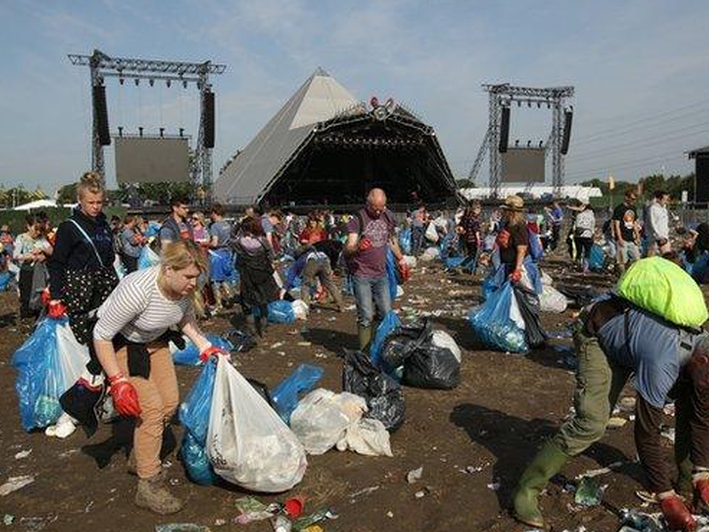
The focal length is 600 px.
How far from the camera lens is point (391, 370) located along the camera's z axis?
5250 millimetres

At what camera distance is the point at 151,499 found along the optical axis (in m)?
3.27

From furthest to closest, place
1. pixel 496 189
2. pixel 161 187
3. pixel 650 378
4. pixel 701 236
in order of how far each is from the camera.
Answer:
pixel 161 187
pixel 496 189
pixel 701 236
pixel 650 378

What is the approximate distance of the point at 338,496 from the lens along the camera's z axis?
11.2ft

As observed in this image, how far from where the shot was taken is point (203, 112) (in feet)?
86.5

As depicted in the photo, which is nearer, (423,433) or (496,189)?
(423,433)

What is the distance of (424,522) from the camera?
3.14 m

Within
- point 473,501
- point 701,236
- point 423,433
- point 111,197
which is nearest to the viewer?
point 473,501

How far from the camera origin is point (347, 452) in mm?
4003

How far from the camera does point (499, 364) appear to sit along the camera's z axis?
596cm

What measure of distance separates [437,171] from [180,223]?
27.8 meters

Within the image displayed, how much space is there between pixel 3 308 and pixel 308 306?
605cm

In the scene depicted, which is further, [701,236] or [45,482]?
[701,236]

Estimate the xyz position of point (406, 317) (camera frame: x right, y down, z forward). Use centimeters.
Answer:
(73, 72, 853)

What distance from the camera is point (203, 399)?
3.39 meters

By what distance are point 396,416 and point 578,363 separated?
1.65 m

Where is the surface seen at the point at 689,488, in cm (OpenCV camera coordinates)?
(181, 120, 320)

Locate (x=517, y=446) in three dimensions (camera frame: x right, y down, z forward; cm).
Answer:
(110, 122, 403)

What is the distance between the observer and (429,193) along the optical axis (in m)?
36.2

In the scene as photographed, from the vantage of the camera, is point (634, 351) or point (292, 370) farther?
point (292, 370)

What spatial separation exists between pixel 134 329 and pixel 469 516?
202 cm

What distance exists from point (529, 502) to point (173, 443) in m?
2.48

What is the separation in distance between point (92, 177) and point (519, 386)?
3.84 m
